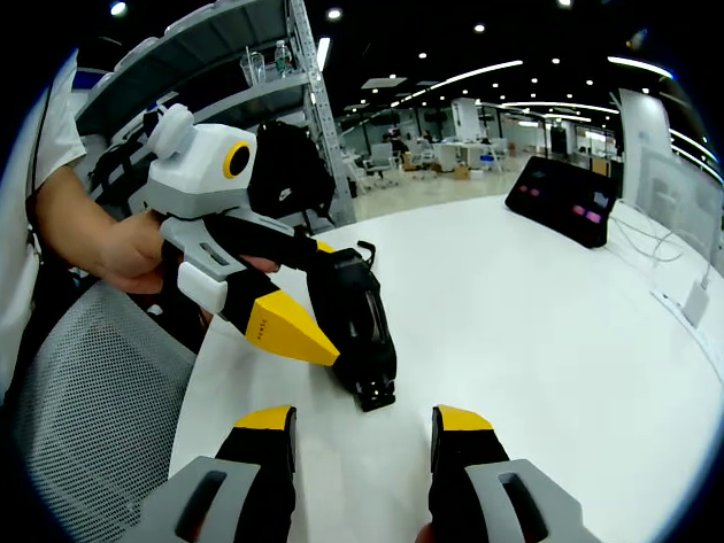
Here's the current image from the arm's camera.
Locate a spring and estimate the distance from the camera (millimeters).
Not visible.
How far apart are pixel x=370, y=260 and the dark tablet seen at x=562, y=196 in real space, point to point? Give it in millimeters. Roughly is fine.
378 millimeters.
